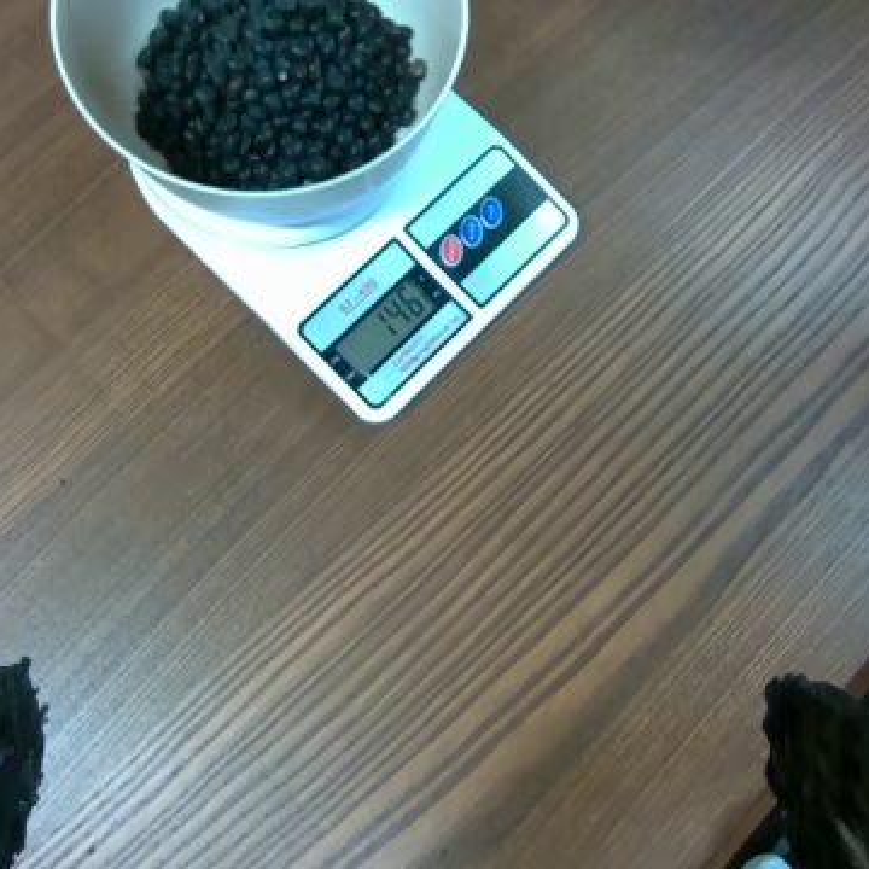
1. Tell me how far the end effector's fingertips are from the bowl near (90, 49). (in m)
0.338 m
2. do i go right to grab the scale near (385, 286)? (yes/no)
no
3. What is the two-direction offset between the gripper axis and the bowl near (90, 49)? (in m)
left by 0.141 m, up by 0.075 m
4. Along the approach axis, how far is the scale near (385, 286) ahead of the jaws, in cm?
30.3 cm
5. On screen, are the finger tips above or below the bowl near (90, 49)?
below
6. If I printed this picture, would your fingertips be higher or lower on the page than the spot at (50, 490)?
lower
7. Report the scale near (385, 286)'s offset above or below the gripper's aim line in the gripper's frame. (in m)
down by 0.030 m
